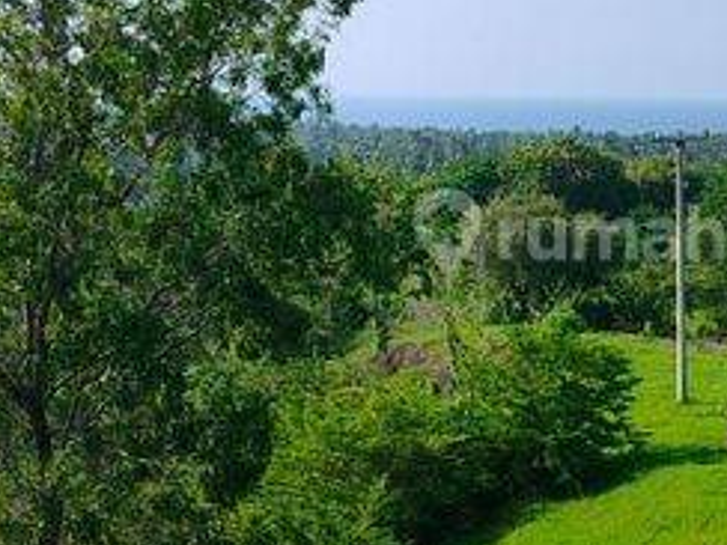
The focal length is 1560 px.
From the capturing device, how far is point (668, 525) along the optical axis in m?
34.7

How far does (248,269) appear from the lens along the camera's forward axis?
878 inches

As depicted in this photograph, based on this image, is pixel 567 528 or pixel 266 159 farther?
pixel 567 528

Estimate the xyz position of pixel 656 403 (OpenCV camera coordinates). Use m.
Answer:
(9.74, 4.40, 51.47)

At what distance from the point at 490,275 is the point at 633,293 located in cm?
713

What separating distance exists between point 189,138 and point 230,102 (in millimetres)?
851

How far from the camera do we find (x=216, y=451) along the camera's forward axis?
23.4m

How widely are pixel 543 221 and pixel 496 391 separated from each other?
1493 inches

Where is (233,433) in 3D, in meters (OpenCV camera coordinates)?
(-1.85, 2.37, 23.73)

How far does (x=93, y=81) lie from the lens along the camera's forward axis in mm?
21478

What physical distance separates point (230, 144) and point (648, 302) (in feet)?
186

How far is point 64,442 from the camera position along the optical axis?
23010 millimetres

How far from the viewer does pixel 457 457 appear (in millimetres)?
38727

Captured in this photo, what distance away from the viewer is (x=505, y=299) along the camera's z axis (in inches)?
2999

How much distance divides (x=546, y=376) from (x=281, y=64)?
19837mm

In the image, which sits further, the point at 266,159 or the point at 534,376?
the point at 534,376

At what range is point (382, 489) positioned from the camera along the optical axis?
116 feet

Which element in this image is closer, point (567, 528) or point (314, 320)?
point (314, 320)

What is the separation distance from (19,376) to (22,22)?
4.93m

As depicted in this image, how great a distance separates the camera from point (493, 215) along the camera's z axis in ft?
256

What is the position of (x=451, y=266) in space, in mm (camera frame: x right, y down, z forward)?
(3778, -247, 67214)
